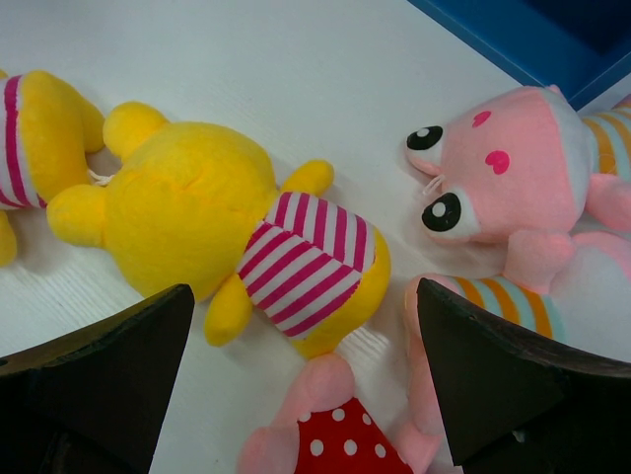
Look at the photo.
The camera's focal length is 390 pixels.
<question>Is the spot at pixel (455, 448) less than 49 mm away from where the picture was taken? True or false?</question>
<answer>False</answer>
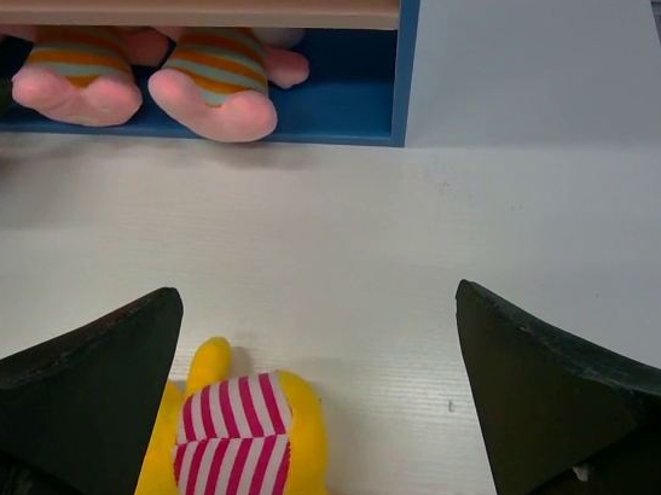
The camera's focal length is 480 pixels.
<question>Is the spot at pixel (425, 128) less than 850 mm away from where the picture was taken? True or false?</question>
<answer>True</answer>
